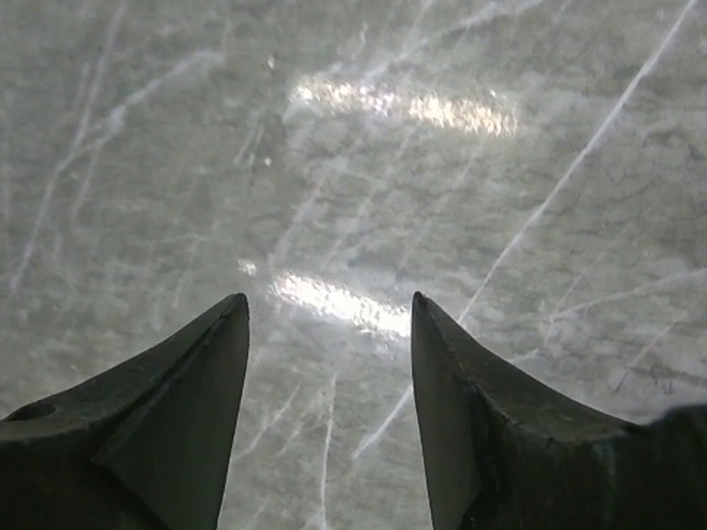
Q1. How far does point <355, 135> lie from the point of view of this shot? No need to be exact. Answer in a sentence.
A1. From the viewpoint of this photo, point <355, 135> is 31 centimeters away.

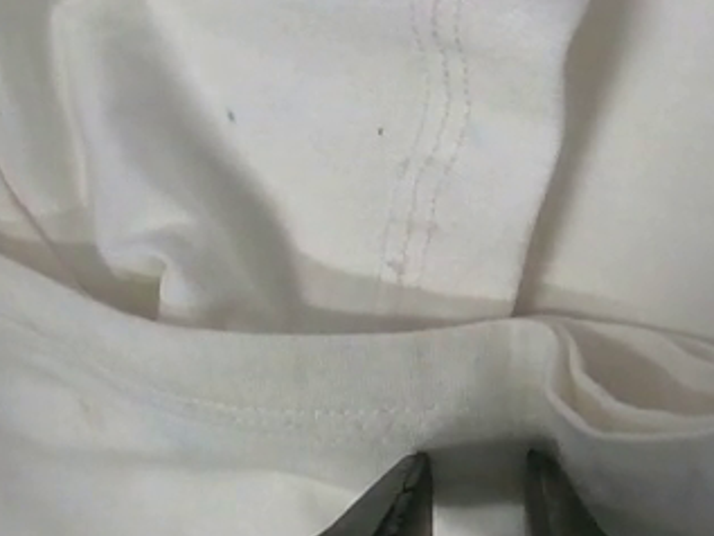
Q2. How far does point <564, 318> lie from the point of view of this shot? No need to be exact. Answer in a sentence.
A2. From the viewpoint of this photo, point <564, 318> is 13 centimeters away.

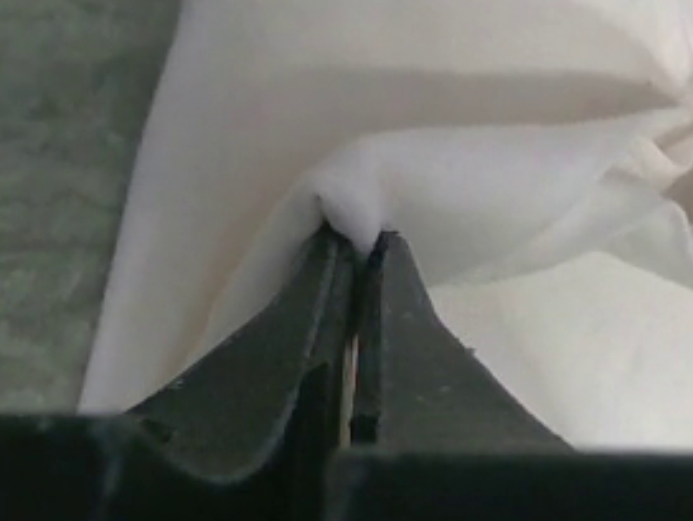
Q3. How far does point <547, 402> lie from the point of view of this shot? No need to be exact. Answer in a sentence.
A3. From the viewpoint of this photo, point <547, 402> is 26 centimeters away.

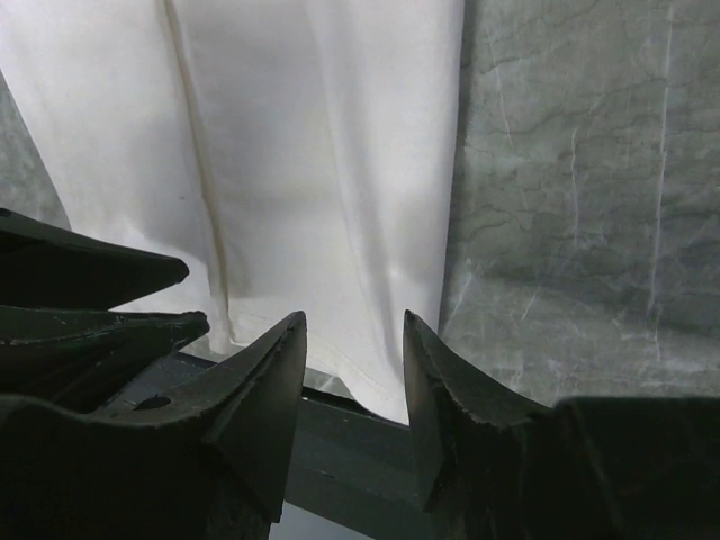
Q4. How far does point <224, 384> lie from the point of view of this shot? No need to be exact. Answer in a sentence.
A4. From the viewpoint of this photo, point <224, 384> is 9 centimeters away.

